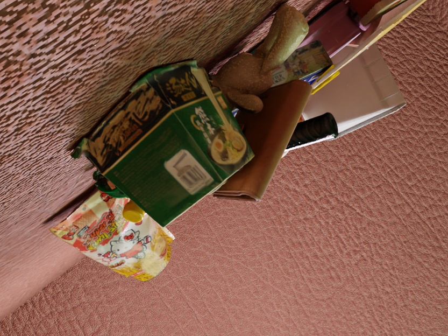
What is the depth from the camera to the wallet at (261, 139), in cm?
52.4
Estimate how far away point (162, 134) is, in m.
0.39
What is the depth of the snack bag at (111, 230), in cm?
76.0
